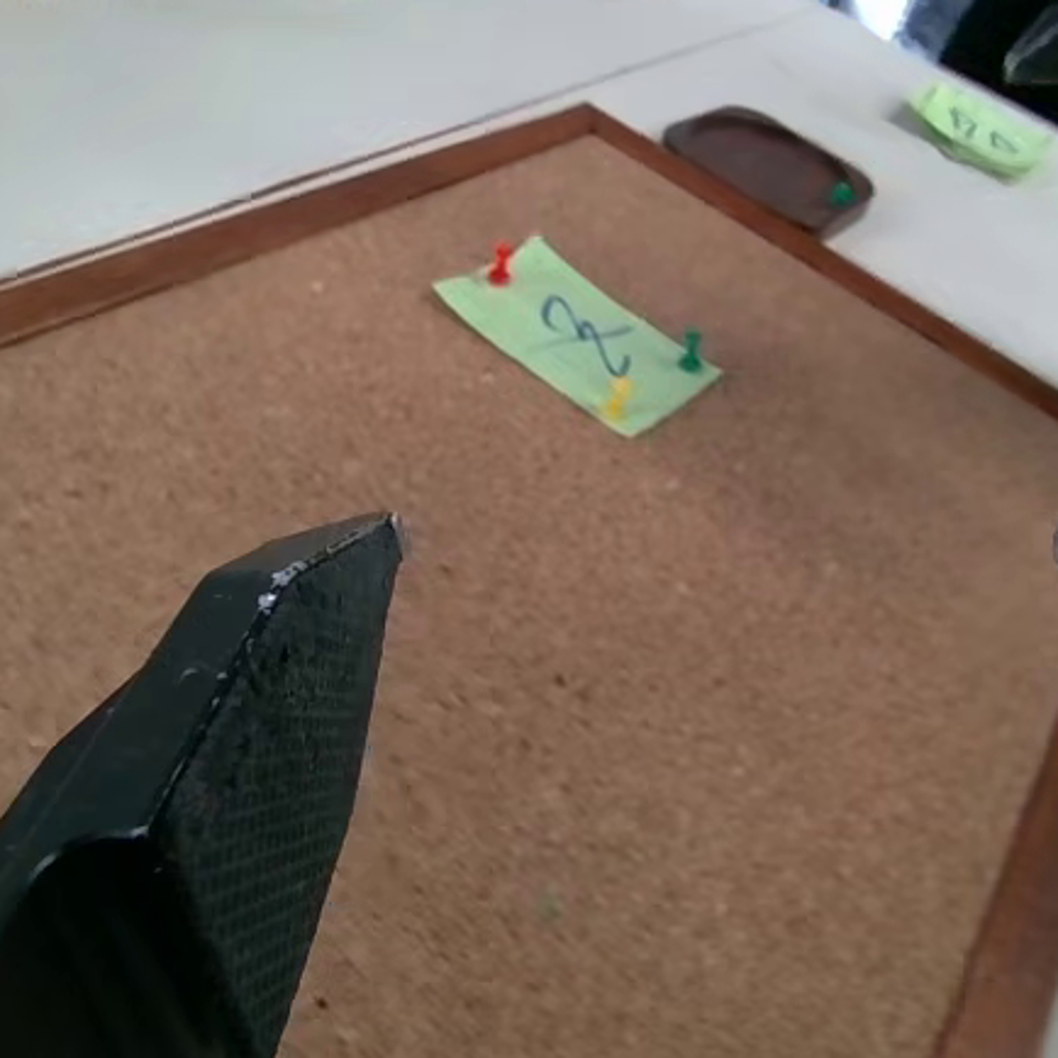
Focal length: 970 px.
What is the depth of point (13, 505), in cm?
19.8
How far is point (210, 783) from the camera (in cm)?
6.3
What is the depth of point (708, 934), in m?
0.178
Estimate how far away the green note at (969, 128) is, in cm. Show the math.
Physical size ≈ 8.4 cm
Endpoints: (915, 101), (1039, 163)
Size in the image = √((1039 - 915)² + (163 - 101)²) = 139 px
Depth = focal length × physical size / size in the image = 970 × 8.4 / 139 = 58.6 cm
